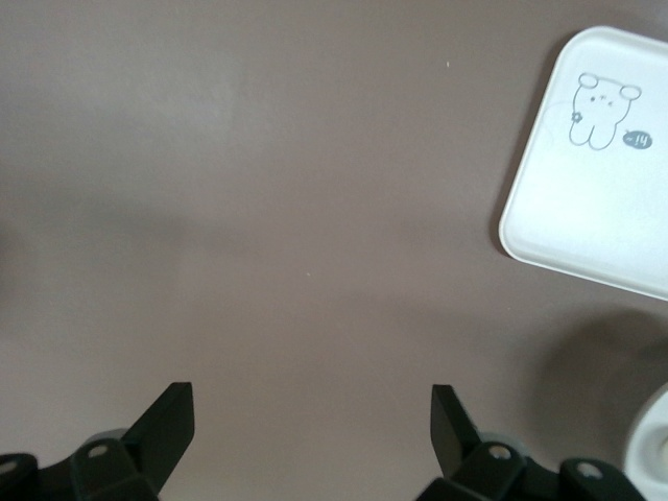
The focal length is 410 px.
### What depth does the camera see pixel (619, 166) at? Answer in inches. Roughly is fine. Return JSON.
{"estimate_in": 15}

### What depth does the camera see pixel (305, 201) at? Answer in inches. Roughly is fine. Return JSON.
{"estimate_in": 16}

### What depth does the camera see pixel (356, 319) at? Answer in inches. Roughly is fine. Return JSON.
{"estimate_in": 17}

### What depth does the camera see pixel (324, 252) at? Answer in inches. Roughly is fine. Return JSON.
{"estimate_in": 16}

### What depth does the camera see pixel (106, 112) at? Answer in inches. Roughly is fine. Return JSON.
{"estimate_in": 16}

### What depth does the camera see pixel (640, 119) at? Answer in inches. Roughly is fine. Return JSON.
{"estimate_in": 15}

